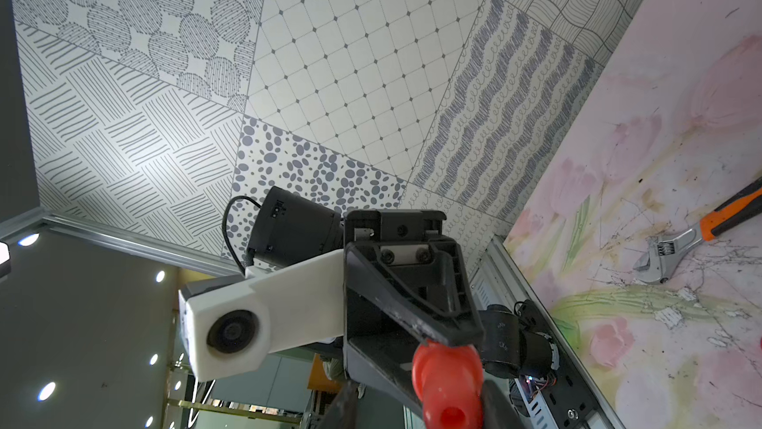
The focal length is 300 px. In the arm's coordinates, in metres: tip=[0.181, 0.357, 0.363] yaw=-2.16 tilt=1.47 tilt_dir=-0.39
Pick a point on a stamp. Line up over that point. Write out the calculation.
Stamp: pixel (445, 396)
Going straight down, the gripper lands at: (420, 399)
Gap right in the image ≈ 0.010 m
Gap up in the image ≈ -0.002 m
Image right, in the arm's axes = (cos(yaw), sin(yaw)) = (cos(-2.16), sin(-2.16)) = (-0.556, -0.831)
Image up, in the arm's axes = (-sin(yaw), cos(yaw)) = (0.831, -0.556)
Move = gap right · image right + gap up · image up = 0.010 · (-0.556, -0.831) + (-0.002) · (0.831, -0.556) = (-0.007, -0.007) m
Goal = tip + move = (0.181, 0.357) + (-0.007, -0.007) = (0.174, 0.350) m
Length of the move = √((-0.007)² + (-0.007)²) = 0.010 m
Already lined up (within 0.02 m)? 0.010 < 0.02, so yes
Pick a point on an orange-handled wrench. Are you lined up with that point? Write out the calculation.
Orange-handled wrench: pixel (728, 213)
Going straight down, the gripper lands at: (420, 399)
Gap right in the image ≈ 0.070 m
Gap up in the image ≈ 0.209 m
Image right, in the arm's axes = (cos(yaw), sin(yaw)) = (cos(-2.16), sin(-2.16)) = (-0.556, -0.831)
Image up, in the arm's axes = (-sin(yaw), cos(yaw)) = (0.831, -0.556)
Move = gap right · image right + gap up · image up = 0.070 · (-0.556, -0.831) + 0.209 · (0.831, -0.556) = (0.135, -0.174) m
Goal = tip + move = (0.181, 0.357) + (0.135, -0.174) = (0.316, 0.183) m
Length of the move = √(0.135² + (-0.174)²) = 0.220 m
Lined up (within 0.02 m)? 0.220 ≥ 0.02, so no
